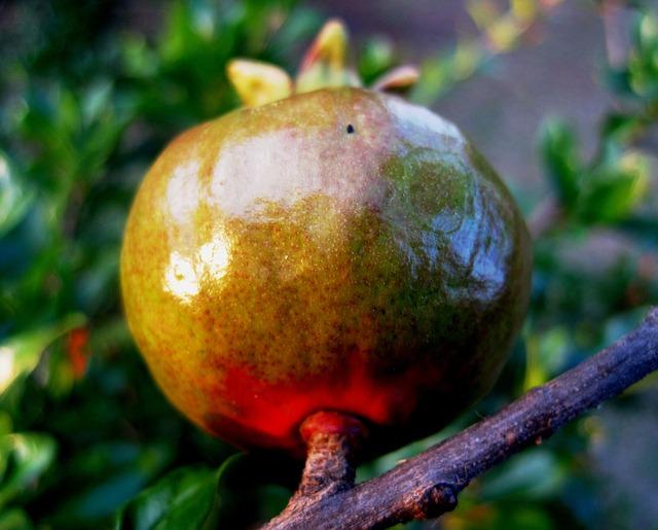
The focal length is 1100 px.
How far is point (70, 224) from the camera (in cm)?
33.2
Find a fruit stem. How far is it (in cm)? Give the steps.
Position in the image: (327, 457)
Opposite edges: (272, 522), (345, 415)
Apparent size = sqrt((345 - 272)**2 + (522 - 415)**2) = 130 px
Physical size ~ 2.1 cm
Distance from the camera = focal length * physical size / apparent size = 1100 * 2.1 / 130 = 17.8 cm
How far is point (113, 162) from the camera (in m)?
0.34
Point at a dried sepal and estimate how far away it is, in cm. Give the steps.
Position in the image: (326, 61)
Opposite edges: (314, 90), (341, 22)
Apparent size = sqrt((341 - 314)**2 + (90 - 22)**2) = 73 px
Physical size ~ 1.5 cm
Distance from the camera = focal length * physical size / apparent size = 1100 * 1.5 / 73 = 22.6 cm
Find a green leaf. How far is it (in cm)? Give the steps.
Position in the image: (560, 160)
Opposite edges: (553, 118), (570, 208)
Apparent size = sqrt((570 - 553)**2 + (208 - 118)**2) = 92 px
Physical size ~ 2.5 cm
Distance from the camera = focal length * physical size / apparent size = 1100 * 2.5 / 92 = 29.9 cm
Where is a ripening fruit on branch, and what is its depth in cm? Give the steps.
Position in the image: (322, 259)
Opposite edges: (121, 253), (528, 269)
Apparent size = sqrt((528 - 121)**2 + (269 - 253)**2) = 407 px
Physical size ~ 6.6 cm
Distance from the camera = focal length * physical size / apparent size = 1100 * 6.6 / 407 = 17.8 cm
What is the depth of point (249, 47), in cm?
33.8
